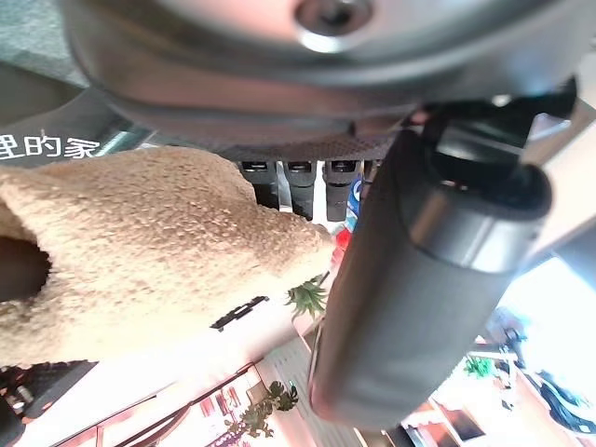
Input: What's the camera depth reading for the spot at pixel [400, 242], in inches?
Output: Around 2.4 inches.
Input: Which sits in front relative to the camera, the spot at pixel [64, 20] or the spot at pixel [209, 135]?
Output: The spot at pixel [64, 20].
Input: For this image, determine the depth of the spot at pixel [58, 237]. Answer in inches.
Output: Around 3.1 inches.
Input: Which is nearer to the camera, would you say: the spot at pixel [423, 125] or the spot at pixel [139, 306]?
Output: The spot at pixel [423, 125].
